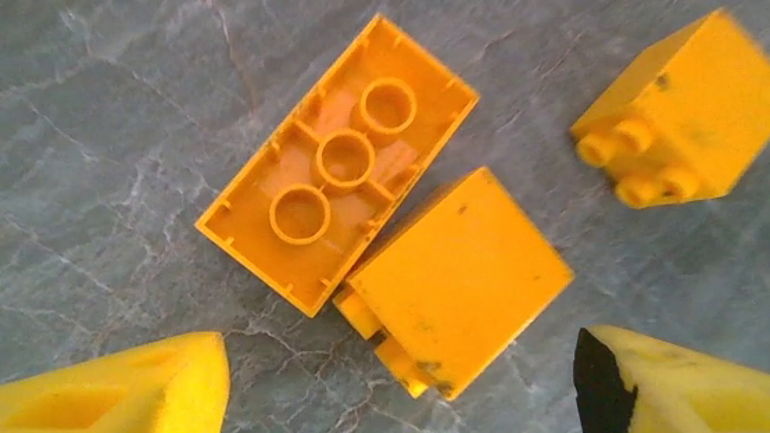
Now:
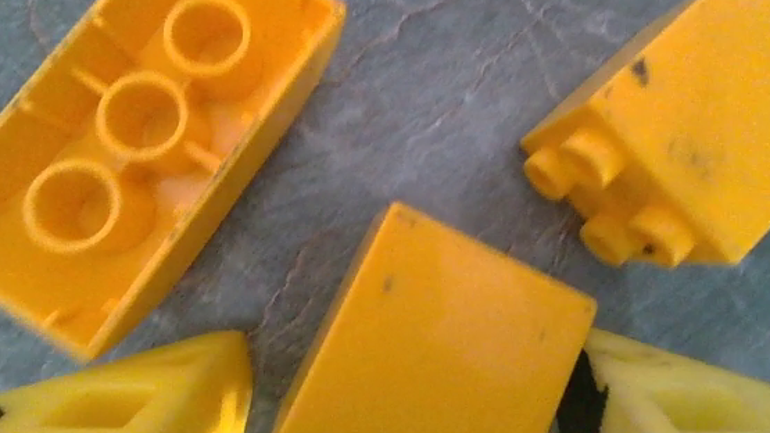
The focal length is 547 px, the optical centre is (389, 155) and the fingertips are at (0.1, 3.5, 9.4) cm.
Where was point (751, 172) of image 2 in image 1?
[729, 142]
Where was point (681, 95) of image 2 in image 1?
[687, 96]
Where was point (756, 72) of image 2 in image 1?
[730, 81]
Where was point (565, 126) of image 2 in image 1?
[610, 118]
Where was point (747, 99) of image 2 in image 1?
[724, 97]
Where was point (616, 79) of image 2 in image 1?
[648, 88]
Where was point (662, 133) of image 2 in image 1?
[677, 120]
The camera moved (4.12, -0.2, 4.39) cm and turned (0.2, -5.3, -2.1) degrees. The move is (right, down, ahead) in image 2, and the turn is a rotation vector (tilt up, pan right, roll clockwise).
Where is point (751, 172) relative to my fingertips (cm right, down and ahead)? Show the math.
Match in image 1: (729, 142)
Lens distortion: small
With the camera's turn undone = (729, 142) rotated by (-0.2, 5.3, 2.1) degrees = (804, 157)
Shift in x = 804 - 751 = 53 px
Pixels from centre = 804 - 389 = 415 px
Depth = (focal length * move right - pixels from centre * move ahead) / shift = (547 * 4.12 - 415 * 4.39) / 53 = (2253.64 - 1821.85) / 53 = 431.79 / 53 = 8.1 cm
Right of the camera = (x - centre x) * depth / focal length = (751 - 389) * 8.1 / 547 = 5.4 cm
Down from the camera = (y - centre y) * depth / focal length = (172 - 155) * 8.1 / 547 = 0.3 cm
Offset = (right, down, depth) - fingertips = (5.4, 0.3, 8.1) - (0.1, 3.5, 9.4) = (5.3, -3.2, -1.3) cm
If I closed now, would that point be between the fingertips? no
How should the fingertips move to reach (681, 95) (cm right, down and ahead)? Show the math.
Match in image 1: (687, 96)
Lens distortion: small
With the camera's turn undone = (687, 96) rotated by (-0.2, 5.3, 2.1) degrees = (758, 107)
Shift in x = 758 - 681 = 77 px
Pixels from centre = 758 - 389 = 369 px
Depth = (focal length * move right - pixels from centre * move ahead) / shift = (547 * 4.12 - 369 * 4.39) / 77 = (2253.64 - 1619.91) / 77 = 633.73 / 77 = 8.2 cm
Right of the camera = (x - centre x) * depth / focal length = (681 - 389) * 8.2 / 547 = 4.4 cm
Down from the camera = (y - centre y) * depth / focal length = (95 - 155) * 8.2 / 547 = -0.9 cm
Offset = (right, down, depth) - fingertips = (4.4, -0.9, 8.2) - (0.1, 3.5, 9.4) = (4.3, -4.4, -1.2) cm
If I closed now, would that point be between the fingertips? no
